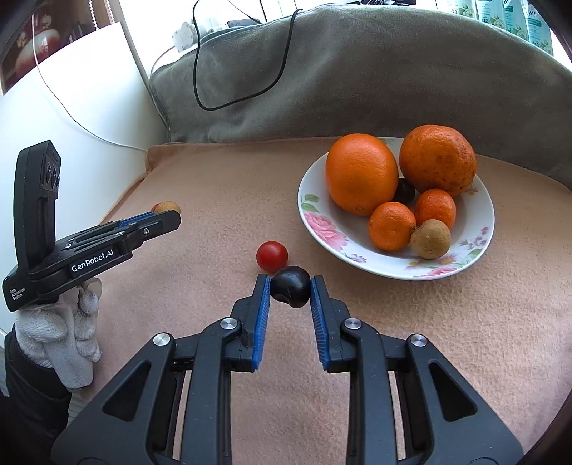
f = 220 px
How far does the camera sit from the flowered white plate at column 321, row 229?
16.4 centimetres
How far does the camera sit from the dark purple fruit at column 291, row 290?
11.3 centimetres
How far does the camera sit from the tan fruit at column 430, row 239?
11.8 centimetres
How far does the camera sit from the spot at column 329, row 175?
17.4 centimetres
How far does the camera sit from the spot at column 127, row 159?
36.2 centimetres
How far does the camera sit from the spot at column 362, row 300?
14.3 centimetres
